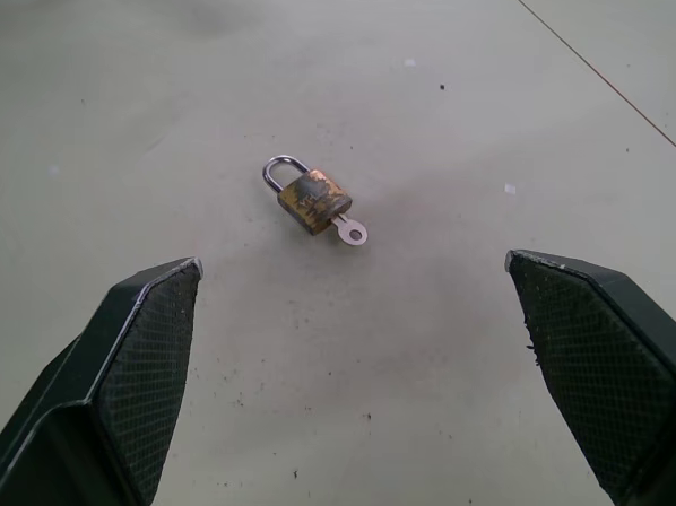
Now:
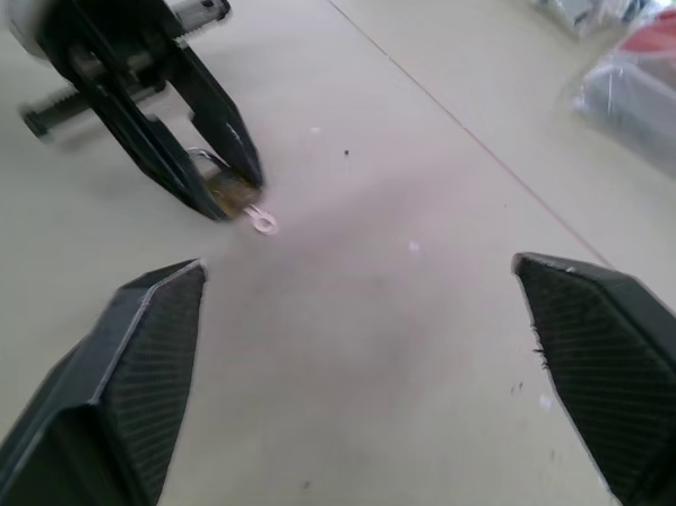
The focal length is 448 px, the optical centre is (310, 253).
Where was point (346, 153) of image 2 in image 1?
[443, 88]
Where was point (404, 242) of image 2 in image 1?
[502, 189]
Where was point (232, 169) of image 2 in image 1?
moved
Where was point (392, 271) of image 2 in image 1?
[485, 219]
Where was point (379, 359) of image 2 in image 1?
[459, 308]
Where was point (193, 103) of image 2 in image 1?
moved
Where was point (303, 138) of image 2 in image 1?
[399, 77]
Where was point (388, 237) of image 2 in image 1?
[484, 184]
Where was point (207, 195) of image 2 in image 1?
moved
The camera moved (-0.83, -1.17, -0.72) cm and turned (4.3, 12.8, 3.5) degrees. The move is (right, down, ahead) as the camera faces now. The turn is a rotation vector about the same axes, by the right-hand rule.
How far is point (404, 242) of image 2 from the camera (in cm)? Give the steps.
Match in image 1: (502, 189)
Lens distortion: small
Without the rotation = (502, 189) rotated by (-4.3, -12.8, -3.5) degrees = (388, 218)
Disparity in y = 218 − 242 = -24 px
Pixels from centre = 218 − 253 = -35 px
Depth = (focal length × move down − pixels from centre × move ahead) ÷ disparity = (448 × (-1.17) − (-35) × (-0.72)) ÷ (-24) = (-524.16 − 25.2) ÷ (-24) = -549.36 ÷ (-24) = 22.9 cm
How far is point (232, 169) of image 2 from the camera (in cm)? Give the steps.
Match in image 1: it moved, so can't triangulate
Estimated depth ≈ 21.3 cm
